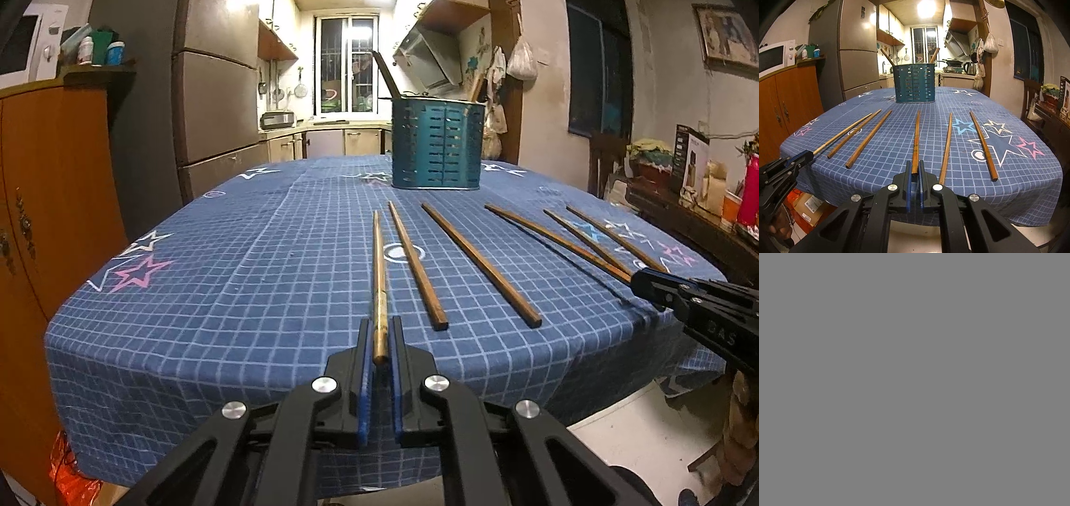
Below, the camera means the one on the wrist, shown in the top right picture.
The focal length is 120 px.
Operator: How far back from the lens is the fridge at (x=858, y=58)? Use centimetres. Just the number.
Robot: 84
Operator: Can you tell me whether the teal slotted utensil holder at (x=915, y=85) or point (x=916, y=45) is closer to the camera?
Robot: teal slotted utensil holder at (x=915, y=85)
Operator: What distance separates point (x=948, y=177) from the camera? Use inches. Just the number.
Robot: 5
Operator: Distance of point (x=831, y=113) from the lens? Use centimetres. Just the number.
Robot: 42
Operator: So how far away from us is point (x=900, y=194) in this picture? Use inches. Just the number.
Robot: 3
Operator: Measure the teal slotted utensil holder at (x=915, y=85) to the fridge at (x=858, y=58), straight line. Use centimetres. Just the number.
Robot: 84
